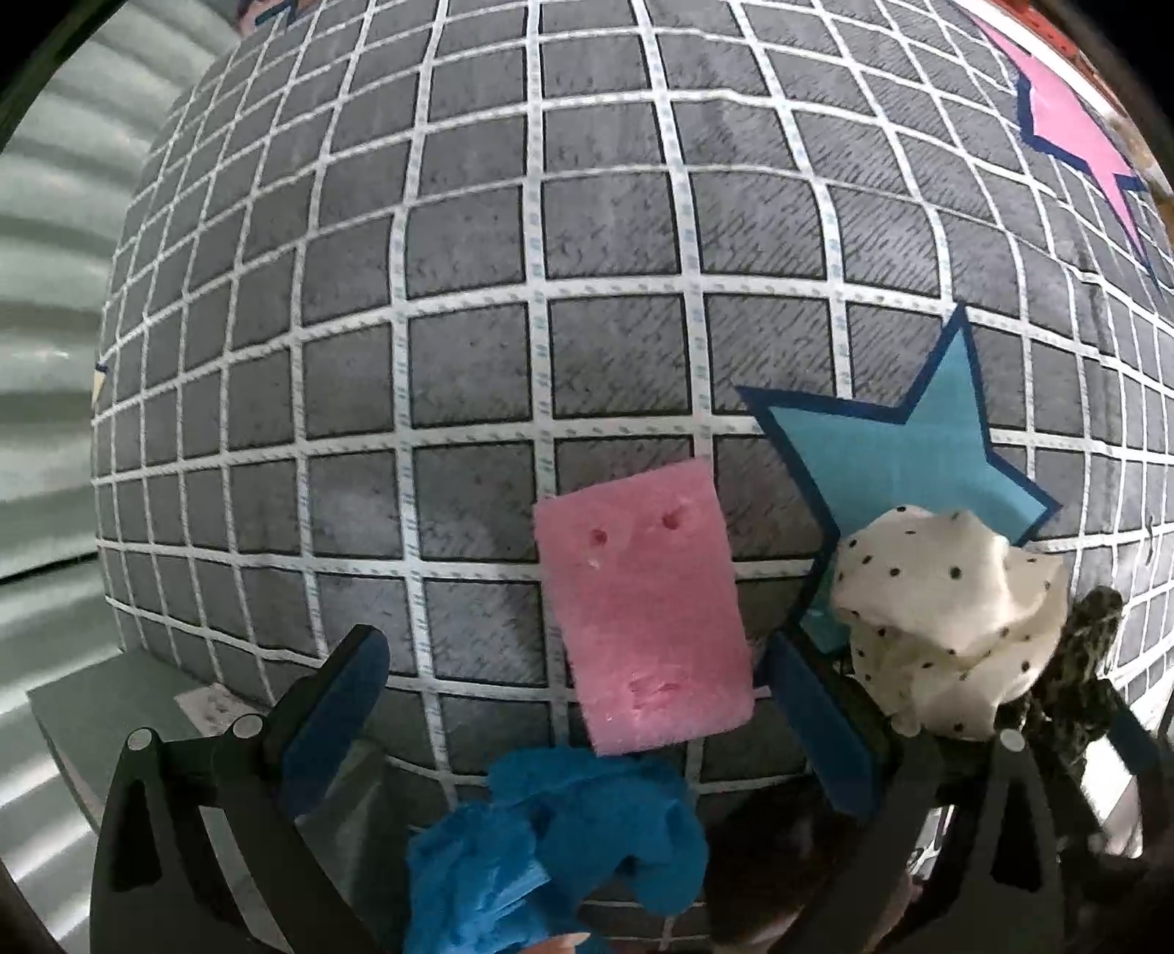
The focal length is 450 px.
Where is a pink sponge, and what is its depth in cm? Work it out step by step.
Pixel: (637, 564)
Endpoints: (562, 631), (735, 589)
Span in the image = sqrt((735 - 562)^2 + (631 - 589)^2) = 178 px
Real span ≈ 3.7 cm
Depth = focal length * real span / span in the image = 450 * 3.7 / 178 = 9.4 cm
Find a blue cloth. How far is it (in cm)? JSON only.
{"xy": [503, 872], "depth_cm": 7.6}
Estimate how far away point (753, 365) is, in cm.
9.8
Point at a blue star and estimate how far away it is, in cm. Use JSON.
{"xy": [858, 459], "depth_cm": 9.6}
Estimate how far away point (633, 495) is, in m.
0.09
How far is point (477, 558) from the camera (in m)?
0.11
